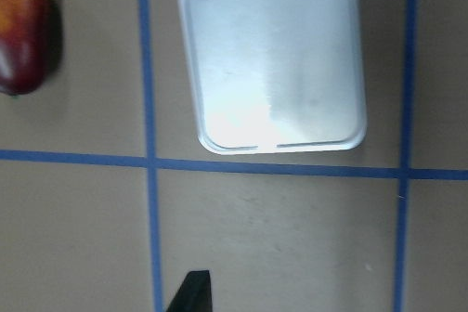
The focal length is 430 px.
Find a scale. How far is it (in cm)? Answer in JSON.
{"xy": [269, 9], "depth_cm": 35.0}
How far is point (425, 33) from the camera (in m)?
0.389
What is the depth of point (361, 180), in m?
0.409
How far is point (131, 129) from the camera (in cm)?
40.2
